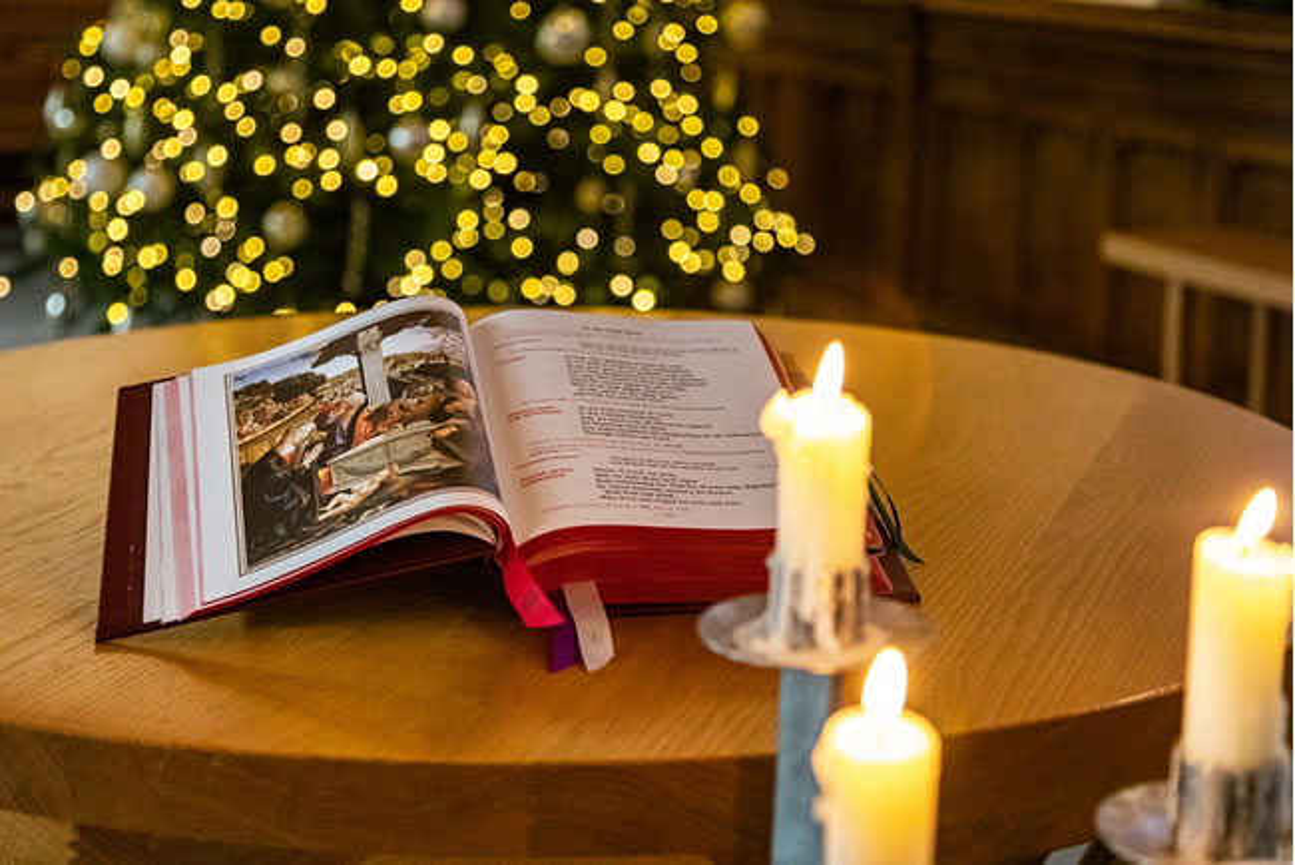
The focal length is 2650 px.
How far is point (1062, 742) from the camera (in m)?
1.414
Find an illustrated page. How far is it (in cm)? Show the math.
Pixel: (337, 441)
Edge pixels: (202, 525), (469, 361)
Size in the image = sqrt((469 - 202)**2 + (525 - 361)**2) = 313 px
Real size ~ 19.1 cm
Depth = focal length * real size / size in the image = 2650 * 19.1 / 313 = 161.7 cm
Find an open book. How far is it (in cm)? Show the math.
Pixel: (451, 465)
Edge pixels: (110, 495), (881, 537)
Size in the image = sqrt((881 - 110)**2 + (537 - 495)**2) = 772 px
Real size ~ 47.1 cm
Depth = focal length * real size / size in the image = 2650 * 47.1 / 772 = 161.7 cm
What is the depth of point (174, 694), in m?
1.439
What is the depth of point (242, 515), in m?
1.583
